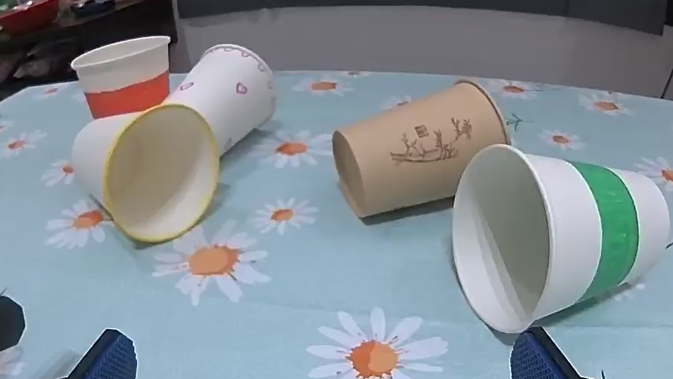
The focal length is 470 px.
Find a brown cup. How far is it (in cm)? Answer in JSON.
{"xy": [409, 155], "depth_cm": 23.7}
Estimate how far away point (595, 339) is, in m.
0.174
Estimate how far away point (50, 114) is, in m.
0.493
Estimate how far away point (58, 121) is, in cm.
46.3
